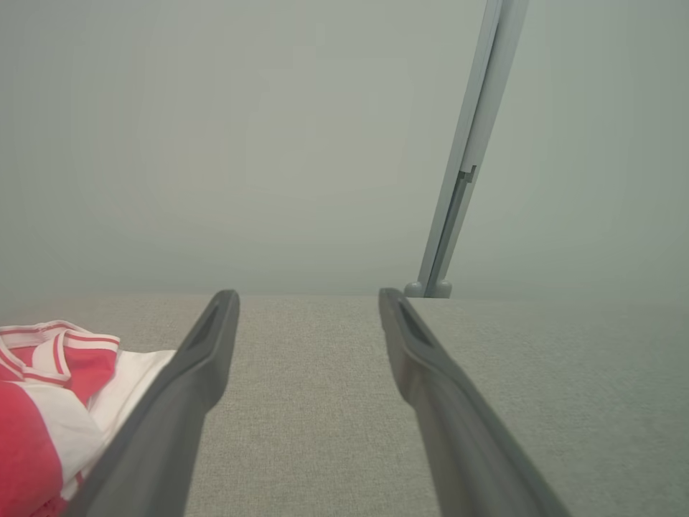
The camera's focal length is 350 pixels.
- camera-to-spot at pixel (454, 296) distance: 34 in
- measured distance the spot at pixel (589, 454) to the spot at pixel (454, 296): 23 in
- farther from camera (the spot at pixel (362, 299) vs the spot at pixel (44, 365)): the spot at pixel (362, 299)
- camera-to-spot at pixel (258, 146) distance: 24 in
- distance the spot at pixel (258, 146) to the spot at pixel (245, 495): 20 in
